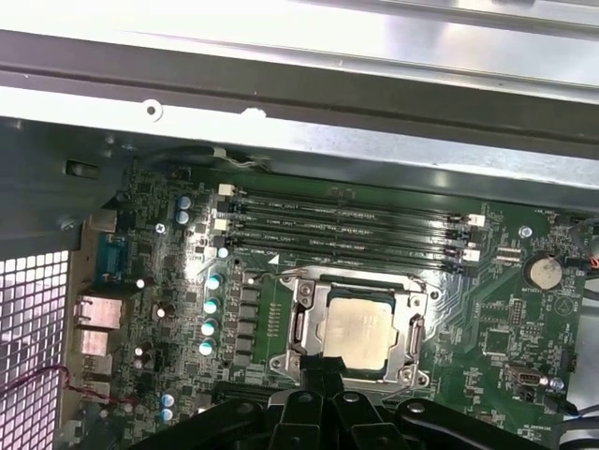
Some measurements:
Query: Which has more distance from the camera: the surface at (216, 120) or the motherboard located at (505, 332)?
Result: The farther one is the motherboard located at (505, 332).
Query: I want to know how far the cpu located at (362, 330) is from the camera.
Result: 232 millimetres or so.
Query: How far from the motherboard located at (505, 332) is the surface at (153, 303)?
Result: approx 231 millimetres
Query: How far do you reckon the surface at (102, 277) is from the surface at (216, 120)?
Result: About 187 millimetres.
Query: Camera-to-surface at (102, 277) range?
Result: Maybe 230 millimetres.
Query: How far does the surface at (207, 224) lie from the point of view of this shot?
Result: It's 237 millimetres away.
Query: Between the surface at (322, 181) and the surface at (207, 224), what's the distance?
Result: approx 78 millimetres
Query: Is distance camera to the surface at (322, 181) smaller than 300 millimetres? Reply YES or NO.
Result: YES
